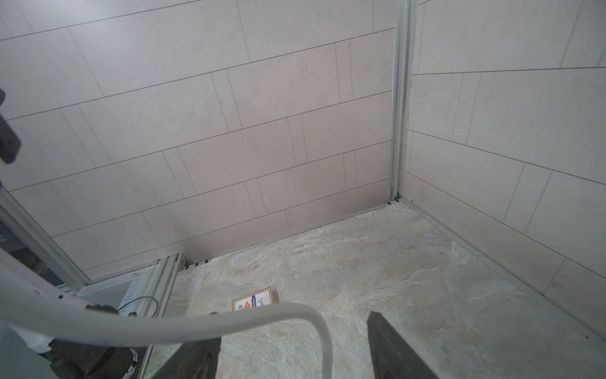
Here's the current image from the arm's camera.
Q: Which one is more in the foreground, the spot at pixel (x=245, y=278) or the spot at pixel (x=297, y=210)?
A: the spot at pixel (x=245, y=278)
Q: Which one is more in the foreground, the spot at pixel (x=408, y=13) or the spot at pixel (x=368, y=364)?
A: the spot at pixel (x=368, y=364)
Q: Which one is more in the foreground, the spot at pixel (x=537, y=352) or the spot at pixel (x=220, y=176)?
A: the spot at pixel (x=537, y=352)
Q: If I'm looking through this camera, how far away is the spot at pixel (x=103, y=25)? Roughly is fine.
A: 42 cm
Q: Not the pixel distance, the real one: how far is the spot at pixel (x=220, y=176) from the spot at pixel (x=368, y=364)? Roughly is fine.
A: 51 cm
